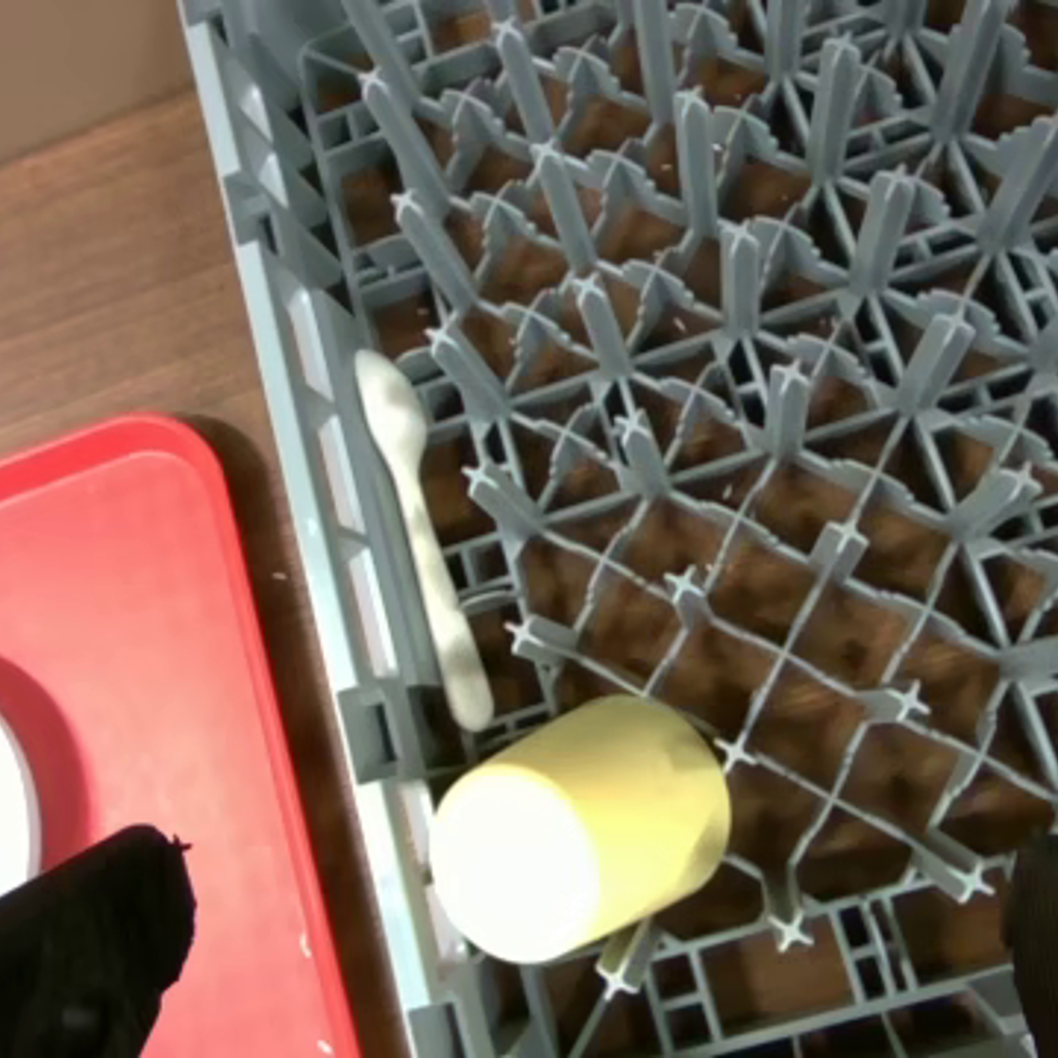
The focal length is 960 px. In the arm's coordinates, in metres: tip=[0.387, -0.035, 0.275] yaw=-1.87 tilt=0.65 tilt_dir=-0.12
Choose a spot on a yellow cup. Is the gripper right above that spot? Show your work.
Yellow cup: pixel (583, 827)
Going straight down, the gripper lands at: (682, 773)
Offset right in the picture ≈ -0.026 m
Offset up in the picture ≈ -0.014 m
Picture right, in the arm's axes = (cos(yaw), sin(yaw)) = (cos(-1.87), sin(-1.87)) = (-0.295, -0.956)
Picture up, in the arm's axes = (-sin(yaw), cos(yaw)) = (0.956, -0.295)
Move = offset right × picture right + offset up × picture up = -0.026 × (-0.295, -0.956) + (-0.014) × (0.956, -0.295) = (-0.006, 0.029) m
New position = tip + move = (0.387, -0.035) + (-0.006, 0.029) = (0.381, -0.006) m
Length of the move = √((-0.006)² + 0.029²) = 0.030 m
Lined up (within 0.02 m)? 0.030 ≥ 0.02, so no
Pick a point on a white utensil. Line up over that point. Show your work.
White utensil: pixel (395, 409)
Going straight down, the gripper lands at: (682, 773)
Offset right in the picture ≈ -0.113 m
Offset up in the picture ≈ 0.137 m
Picture right, in the arm's axes = (cos(yaw), sin(yaw)) = (cos(-1.87), sin(-1.87)) = (-0.295, -0.956)
Picture up, in the arm's axes = (-sin(yaw), cos(yaw)) = (0.956, -0.295)
Move = offset right × picture right + offset up × picture up = -0.113 × (-0.295, -0.956) + 0.137 × (0.956, -0.295) = (0.164, 0.068) m
New position = tip + move = (0.387, -0.035) + (0.164, 0.068) = (0.551, 0.033) m
Length of the move = √(0.164² + 0.068²) = 0.178 m
Lined up already (within 0.02 m)? 0.178 ≥ 0.02, so no
